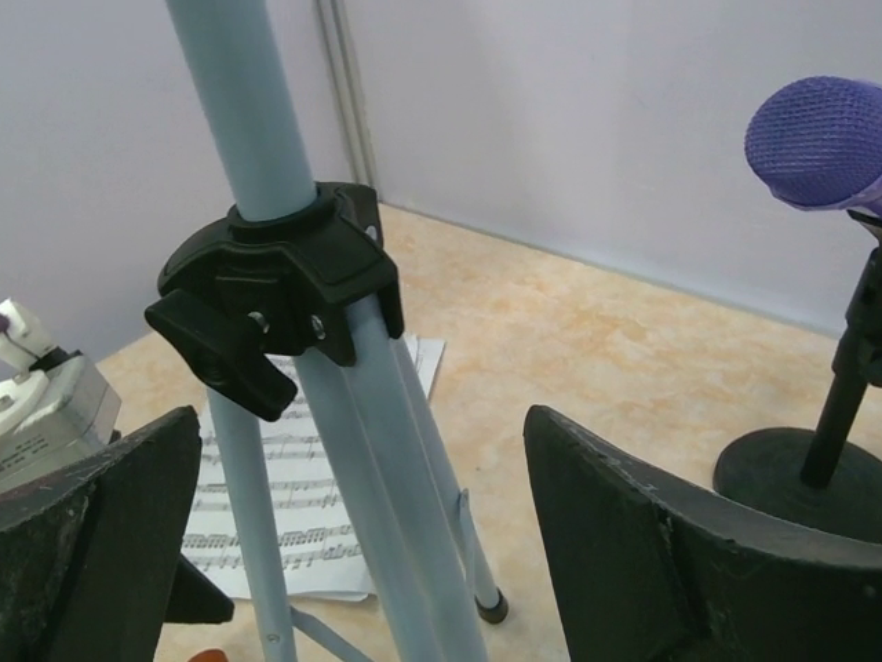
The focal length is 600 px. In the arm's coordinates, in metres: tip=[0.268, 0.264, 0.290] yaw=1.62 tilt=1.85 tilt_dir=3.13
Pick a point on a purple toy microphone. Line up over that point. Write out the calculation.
Purple toy microphone: at (848, 145)
Where the gripper would land: (363, 417)
Gap right in the image ~ 0.174 m
Gap up in the image ~ 0.096 m
Image right, in the arm's axes = (cos(yaw), sin(yaw)) = (cos(1.62), sin(1.62)) = (-0.049, 0.999)
Image up, in the arm's axes = (-sin(yaw), cos(yaw)) = (-0.999, -0.049)
Move = gap right * image right + gap up * image up = 0.174 * (-0.049, 0.999) + 0.096 * (-0.999, -0.049) = (-0.104, 0.169) m
New position = tip + move = (0.268, 0.264) + (-0.104, 0.169) = (0.164, 0.433) m
Length of the move = sqrt((-0.104)**2 + 0.169**2) = 0.198 m
Already lined up (within 0.02 m)? 0.198 >= 0.02, so no
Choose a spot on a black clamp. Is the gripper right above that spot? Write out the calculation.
Black clamp: at (279, 295)
Where the gripper would land: (363, 417)
Gap right in the image ~ -0.014 m
Gap up in the image ~ 0.011 m
Image right, in the arm's axes = (cos(yaw), sin(yaw)) = (cos(1.62), sin(1.62)) = (-0.049, 0.999)
Image up, in the arm's axes = (-sin(yaw), cos(yaw)) = (-0.999, -0.049)
Move = gap right * image right + gap up * image up = -0.014 * (-0.049, 0.999) + 0.011 * (-0.999, -0.049) = (-0.010, -0.015) m
New position = tip + move = (0.268, 0.264) + (-0.010, -0.015) = (0.258, 0.249) m
Length of the move = sqrt((-0.010)**2 + (-0.015)**2) = 0.018 m
Lined up (within 0.02 m)? 0.018 < 0.02, so yes
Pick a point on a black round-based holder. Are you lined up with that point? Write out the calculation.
Black round-based holder: at (813, 483)
Where the gripper would land: (363, 417)
Gap right in the image ~ 0.253 m
Gap up in the image ~ 0.154 m, ignoring height (the point only appears below the landing spot because of the viewpoint)
Image right, in the arm's axes = (cos(yaw), sin(yaw)) = (cos(1.62), sin(1.62)) = (-0.049, 0.999)
Image up, in the arm's axes = (-sin(yaw), cos(yaw)) = (-0.999, -0.049)
Move = gap right * image right + gap up * image up = 0.253 * (-0.049, 0.999) + 0.154 * (-0.999, -0.049) = (-0.166, 0.245) m
New position = tip + move = (0.268, 0.264) + (-0.166, 0.245) = (0.102, 0.509) m
Length of the move = sqrt((-0.166)**2 + 0.245**2) = 0.296 m
Lined up (within 0.02 m)? 0.296 >= 0.02, so no
